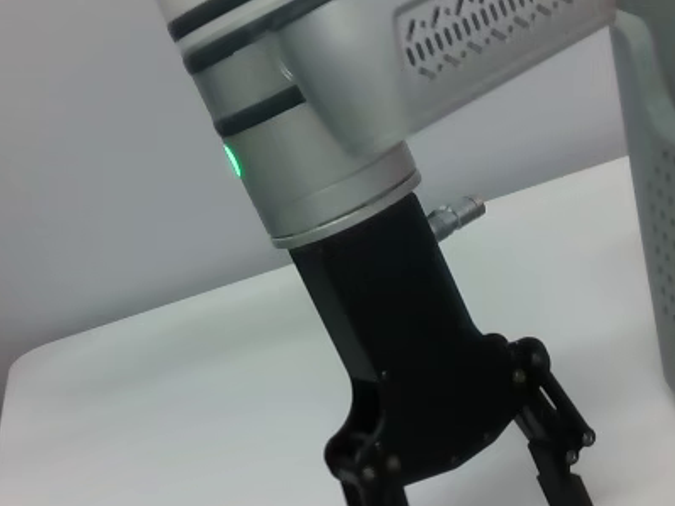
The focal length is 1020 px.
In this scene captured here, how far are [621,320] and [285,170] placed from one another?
1.041 feet

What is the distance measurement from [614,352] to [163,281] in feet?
1.141

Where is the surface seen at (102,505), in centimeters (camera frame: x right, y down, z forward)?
(-12.6, 13.5, 53.8)

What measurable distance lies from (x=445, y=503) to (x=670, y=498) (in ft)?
0.319

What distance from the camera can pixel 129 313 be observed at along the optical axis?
76.5 centimetres

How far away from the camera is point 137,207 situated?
73.9 centimetres

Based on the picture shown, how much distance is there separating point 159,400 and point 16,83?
0.239 meters

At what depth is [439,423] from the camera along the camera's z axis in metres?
0.360

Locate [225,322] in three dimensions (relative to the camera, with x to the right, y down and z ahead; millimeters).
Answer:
(-77, 48, 706)

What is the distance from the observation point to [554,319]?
603 millimetres

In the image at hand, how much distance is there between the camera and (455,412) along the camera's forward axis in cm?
36.2

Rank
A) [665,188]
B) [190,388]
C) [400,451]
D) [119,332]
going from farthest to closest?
[119,332], [190,388], [665,188], [400,451]

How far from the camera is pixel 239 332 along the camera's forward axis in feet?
2.245

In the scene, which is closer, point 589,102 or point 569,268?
point 569,268

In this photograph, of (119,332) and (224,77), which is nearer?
(224,77)

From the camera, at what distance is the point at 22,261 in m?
0.730

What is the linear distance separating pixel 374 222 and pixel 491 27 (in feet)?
0.230

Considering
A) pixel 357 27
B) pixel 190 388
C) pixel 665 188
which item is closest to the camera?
pixel 357 27

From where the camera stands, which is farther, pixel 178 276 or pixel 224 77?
pixel 178 276

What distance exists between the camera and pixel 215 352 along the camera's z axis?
0.667 metres

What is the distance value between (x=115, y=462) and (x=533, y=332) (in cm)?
25.1

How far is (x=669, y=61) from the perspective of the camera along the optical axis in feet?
1.598

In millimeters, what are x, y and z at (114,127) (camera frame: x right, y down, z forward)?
(-157, -88, 715)
